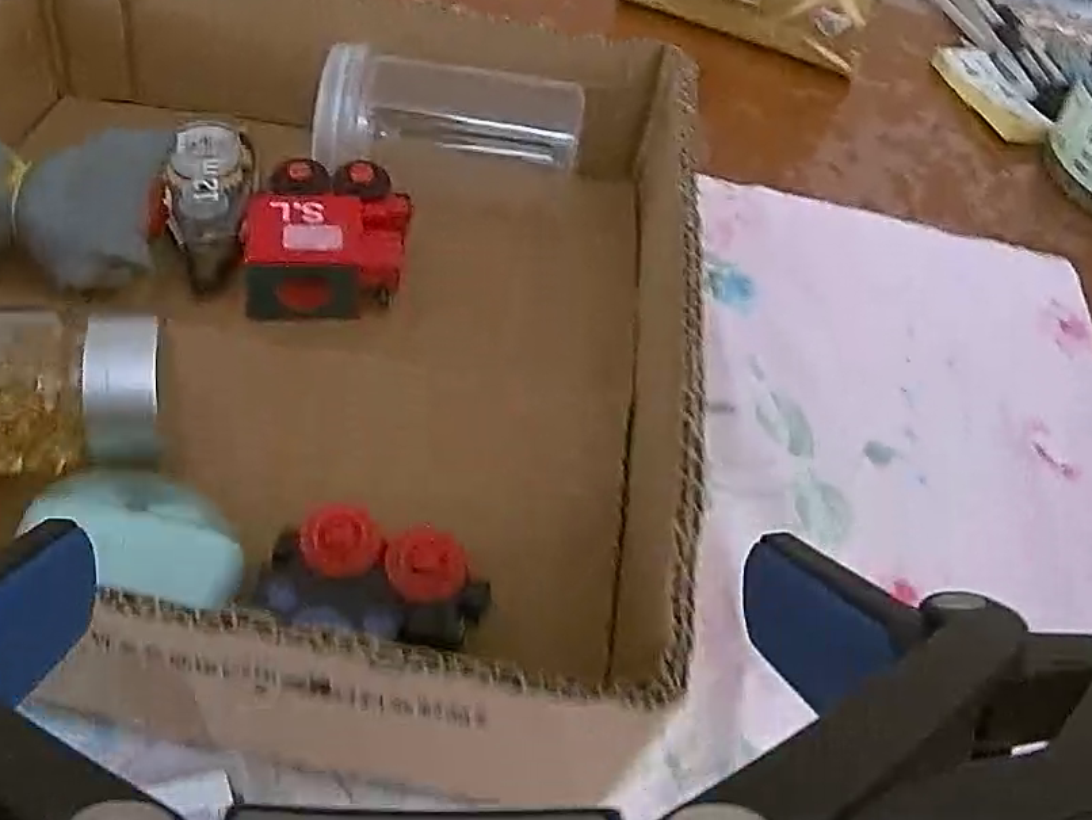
Operator: Does the width of the red toy engine seen at (324, 237) exceed 2 centimetres? True or false?
Robot: true
Operator: Where along the depth axis is the red toy engine seen at (324, 237), counting from the camera? Roughly is fine. Write numbers in words.
Robot: thirty centimetres
